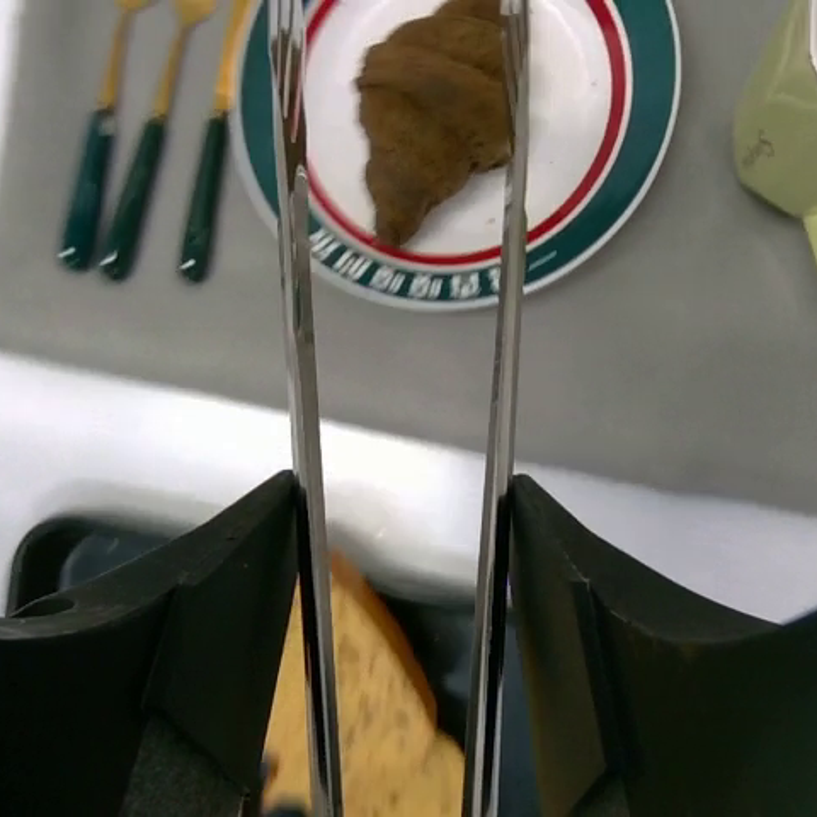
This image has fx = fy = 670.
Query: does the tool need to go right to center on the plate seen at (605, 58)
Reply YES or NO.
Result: YES
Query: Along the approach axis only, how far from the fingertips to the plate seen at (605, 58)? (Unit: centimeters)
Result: ~23.2cm
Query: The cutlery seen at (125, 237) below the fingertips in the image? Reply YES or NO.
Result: NO
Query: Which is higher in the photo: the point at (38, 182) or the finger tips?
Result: The point at (38, 182)
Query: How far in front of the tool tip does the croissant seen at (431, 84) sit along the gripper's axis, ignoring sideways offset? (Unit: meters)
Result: ~0.187m
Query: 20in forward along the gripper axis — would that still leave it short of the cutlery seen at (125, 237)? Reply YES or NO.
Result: NO
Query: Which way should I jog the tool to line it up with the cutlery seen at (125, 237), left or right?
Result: Left
